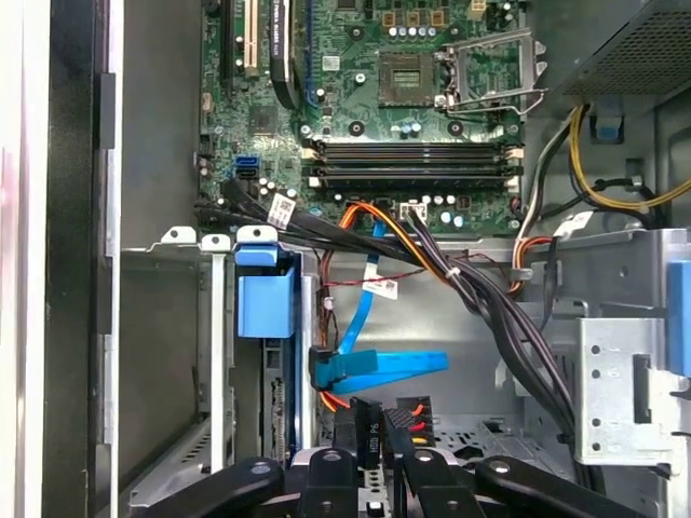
Of the spot at (148, 163) and the spot at (243, 482), the camera is farther from the spot at (148, 163).
Of the spot at (522, 287) and the spot at (298, 394), the camera is farther from the spot at (522, 287).
Of the spot at (131, 479) and the spot at (72, 141), the camera is farther from the spot at (131, 479).
The distance between the lens and the spot at (154, 80) is 24.4 cm.
From the spot at (72, 141) to the spot at (131, 479) it is 16.2 cm.
